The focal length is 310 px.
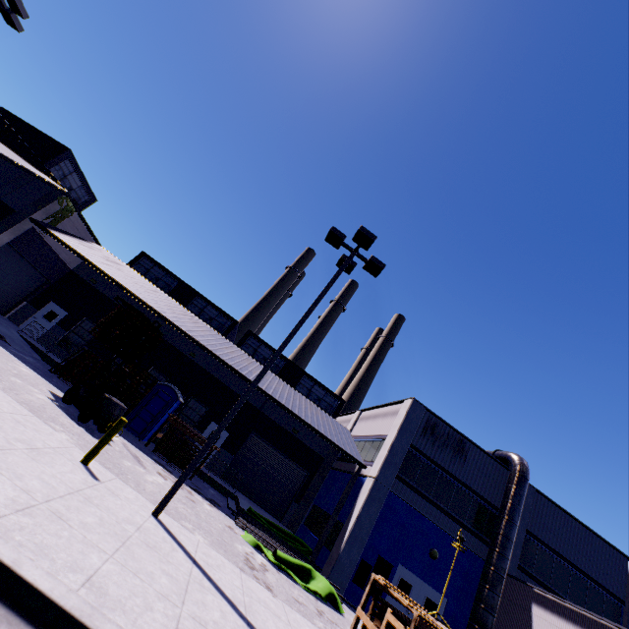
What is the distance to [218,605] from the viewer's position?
18.1ft

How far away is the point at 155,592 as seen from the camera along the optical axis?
4.59 m

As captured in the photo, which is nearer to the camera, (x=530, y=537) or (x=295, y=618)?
(x=295, y=618)

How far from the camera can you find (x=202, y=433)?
2186cm

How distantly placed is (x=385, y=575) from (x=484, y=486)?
7461mm

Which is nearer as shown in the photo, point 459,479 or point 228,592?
point 228,592

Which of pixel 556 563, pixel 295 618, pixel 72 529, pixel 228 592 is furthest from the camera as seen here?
pixel 556 563

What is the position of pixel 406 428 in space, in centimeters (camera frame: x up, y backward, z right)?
(-645, -1786, 522)

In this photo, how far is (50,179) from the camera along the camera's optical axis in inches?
758

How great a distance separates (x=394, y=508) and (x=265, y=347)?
16.4m

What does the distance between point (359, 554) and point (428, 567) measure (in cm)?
388

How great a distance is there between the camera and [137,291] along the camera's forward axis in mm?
19031

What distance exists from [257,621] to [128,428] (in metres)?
13.1

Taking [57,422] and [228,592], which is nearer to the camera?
[228,592]

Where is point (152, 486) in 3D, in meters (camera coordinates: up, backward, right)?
(-5.52, -10.06, -5.17)

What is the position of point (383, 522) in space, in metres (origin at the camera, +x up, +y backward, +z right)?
(-10.54, -15.95, 3.51)

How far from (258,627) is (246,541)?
6.99 metres

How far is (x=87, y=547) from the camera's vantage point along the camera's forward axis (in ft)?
14.6

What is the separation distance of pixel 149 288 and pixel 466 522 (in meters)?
24.5

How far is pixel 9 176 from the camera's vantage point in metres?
18.8

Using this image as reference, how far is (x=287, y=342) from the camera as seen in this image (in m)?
9.65

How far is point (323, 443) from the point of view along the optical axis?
77.5 feet

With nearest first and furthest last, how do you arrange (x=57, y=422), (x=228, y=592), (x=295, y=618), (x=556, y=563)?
(x=228, y=592), (x=295, y=618), (x=57, y=422), (x=556, y=563)
